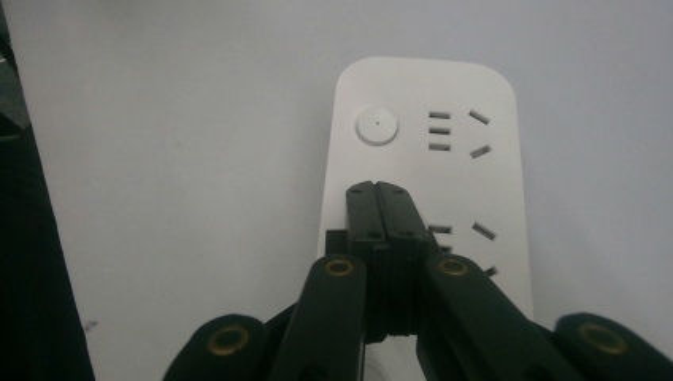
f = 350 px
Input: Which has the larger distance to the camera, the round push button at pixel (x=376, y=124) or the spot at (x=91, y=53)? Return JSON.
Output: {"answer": "spot at (x=91, y=53)"}
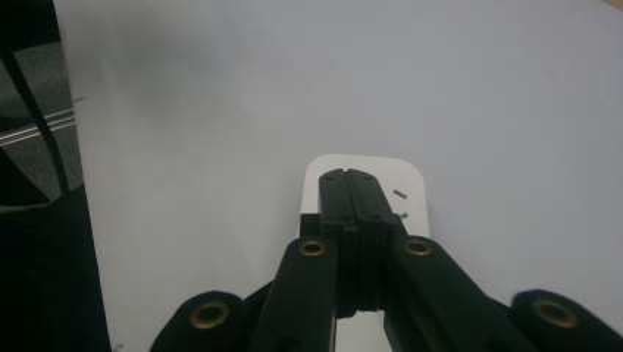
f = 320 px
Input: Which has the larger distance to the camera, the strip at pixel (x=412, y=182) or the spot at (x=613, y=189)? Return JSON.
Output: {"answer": "spot at (x=613, y=189)"}
